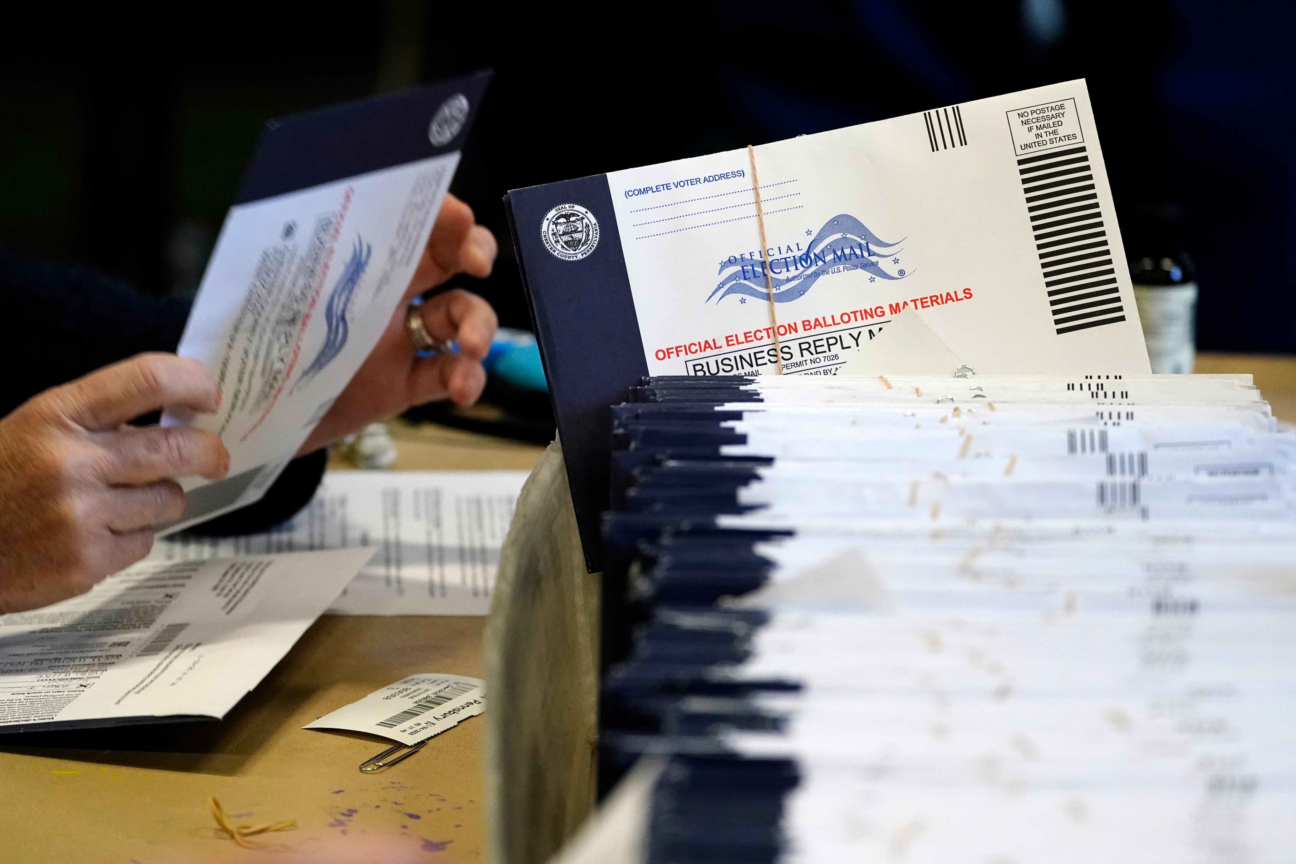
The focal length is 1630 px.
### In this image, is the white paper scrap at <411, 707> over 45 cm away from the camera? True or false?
True

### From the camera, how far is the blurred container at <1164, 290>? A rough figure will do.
About 100 cm

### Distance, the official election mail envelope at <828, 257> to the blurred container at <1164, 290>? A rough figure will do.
About 43 cm

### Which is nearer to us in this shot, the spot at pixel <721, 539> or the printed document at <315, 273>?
The spot at pixel <721, 539>

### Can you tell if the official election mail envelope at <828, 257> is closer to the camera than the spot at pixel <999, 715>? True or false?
False

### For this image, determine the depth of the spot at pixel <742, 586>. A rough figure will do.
About 50 cm

